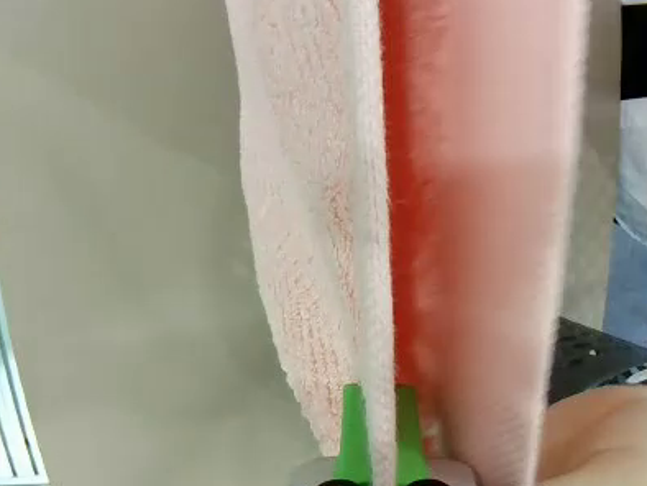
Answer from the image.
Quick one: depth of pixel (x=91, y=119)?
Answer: About 0.443 m from the camera.
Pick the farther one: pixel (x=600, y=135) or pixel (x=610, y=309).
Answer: My answer is pixel (x=610, y=309).
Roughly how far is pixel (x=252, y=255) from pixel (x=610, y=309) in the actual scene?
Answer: Around 1.516 m.
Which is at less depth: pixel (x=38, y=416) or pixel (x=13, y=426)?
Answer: I'd say pixel (x=38, y=416).
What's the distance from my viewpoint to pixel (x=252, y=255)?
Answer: It's roughly 0.498 m from the lens.
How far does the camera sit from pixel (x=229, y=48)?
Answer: Approximately 0.453 m.
